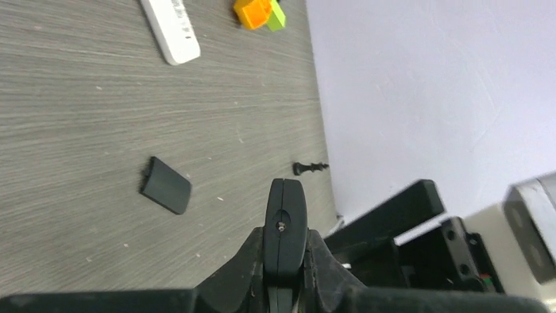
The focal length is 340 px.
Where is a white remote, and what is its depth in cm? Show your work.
Location: (175, 32)
Edges: (154, 34), (189, 21)
Size in the image = √((189 − 154)² + (34 − 21)²) = 37 px
True size ≈ 3.8 cm
Distance from the camera = focal length × true size ÷ size in the image = 340 × 3.8 ÷ 37 = 34.9 cm
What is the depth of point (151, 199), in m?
0.317
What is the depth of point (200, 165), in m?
0.387
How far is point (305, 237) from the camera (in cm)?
10.6
